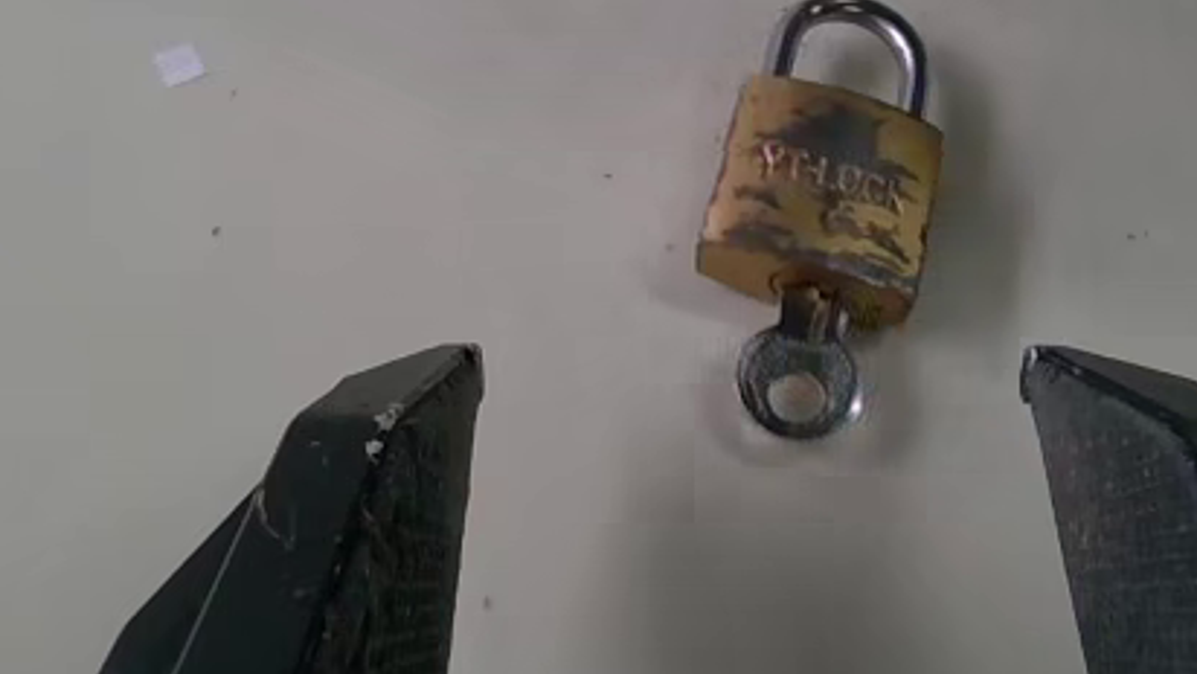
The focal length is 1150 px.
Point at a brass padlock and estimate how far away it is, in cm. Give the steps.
Position in the image: (817, 216)
Opposite edges: (716, 187), (926, 243)
Span in the image = √((926 - 716)² + (243 - 187)²) = 217 px
Real span ≈ 2.3 cm
Depth = focal length × real span / span in the image = 1150 × 2.3 / 217 = 12.2 cm
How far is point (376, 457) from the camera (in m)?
0.07
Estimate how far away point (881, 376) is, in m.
0.12
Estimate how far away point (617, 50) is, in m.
0.14
